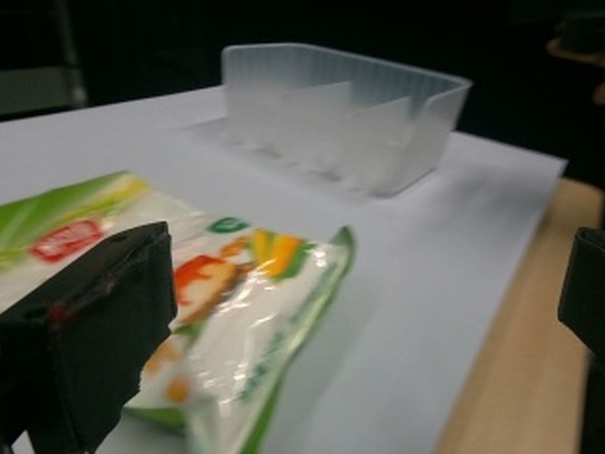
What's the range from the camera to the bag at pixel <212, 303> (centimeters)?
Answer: 18.3 centimeters
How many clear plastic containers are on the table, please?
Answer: Just one.
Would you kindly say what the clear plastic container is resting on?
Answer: The clear plastic container is on a white tabletop.
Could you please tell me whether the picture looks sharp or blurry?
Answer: Somewhat blurry.
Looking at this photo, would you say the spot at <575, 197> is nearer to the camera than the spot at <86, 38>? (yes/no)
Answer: Yes
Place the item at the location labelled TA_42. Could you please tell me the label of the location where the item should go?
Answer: The item should go to the location labelled TA_42.
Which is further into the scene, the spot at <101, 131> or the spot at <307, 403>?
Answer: The spot at <101, 131>
